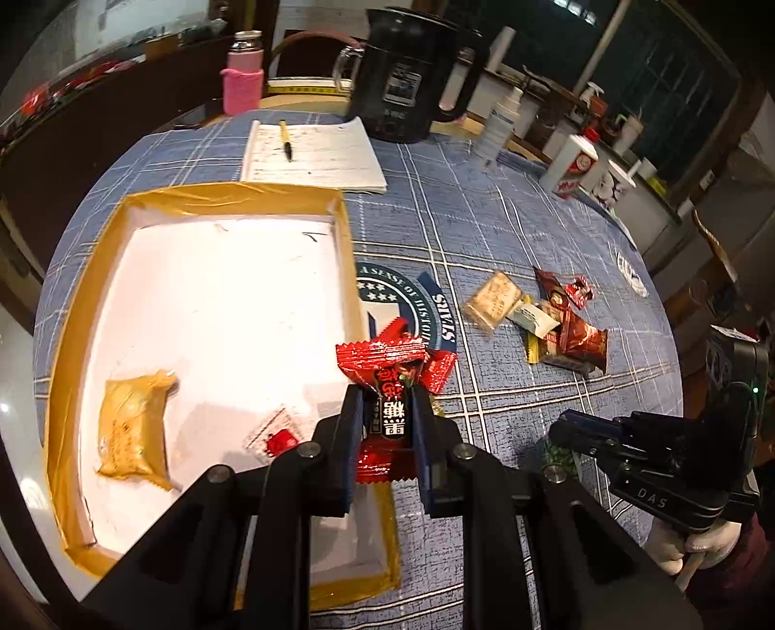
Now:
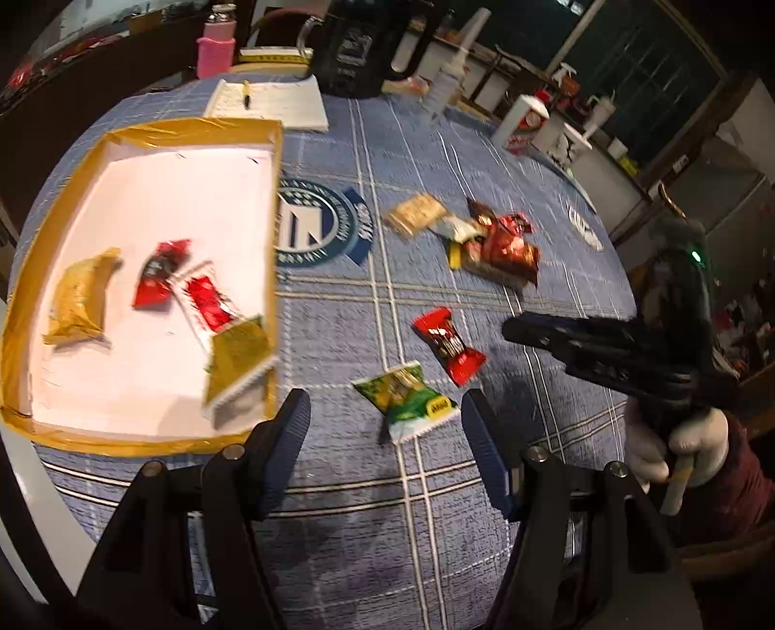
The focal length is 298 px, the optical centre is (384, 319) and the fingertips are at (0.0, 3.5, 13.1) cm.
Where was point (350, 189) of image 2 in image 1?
[423, 272]
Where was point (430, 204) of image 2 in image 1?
[505, 287]
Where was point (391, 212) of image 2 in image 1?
[469, 302]
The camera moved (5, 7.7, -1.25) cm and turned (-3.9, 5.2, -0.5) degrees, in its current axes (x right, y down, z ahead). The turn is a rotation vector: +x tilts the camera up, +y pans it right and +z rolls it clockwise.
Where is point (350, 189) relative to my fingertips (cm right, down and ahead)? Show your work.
Same point in image 1: (423, 272)
Lens distortion: too large to triangulate
Depth ≈ 30.1 cm
Right of the camera ≈ -3.7 cm
Down from the camera ≈ -14.1 cm
From the fingertips = (right, down, depth) - fingertips = (-3.7, -14.1, 30.1) - (0.0, 3.5, 13.1) = (-3.7, -17.6, 17.0) cm
Between the fingers? no
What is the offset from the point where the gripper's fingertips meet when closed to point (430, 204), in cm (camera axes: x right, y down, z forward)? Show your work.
Same point in image 1: (505, 287)
Lens distortion: too large to triangulate
Depth ≈ 32.0 cm
Right of the camera ≈ 5.2 cm
Down from the camera ≈ -13.1 cm
From the fingertips = (right, down, depth) - fingertips = (5.2, -13.1, 32.0) - (0.0, 3.5, 13.1) = (5.2, -16.6, 18.9) cm
Between the fingers? no
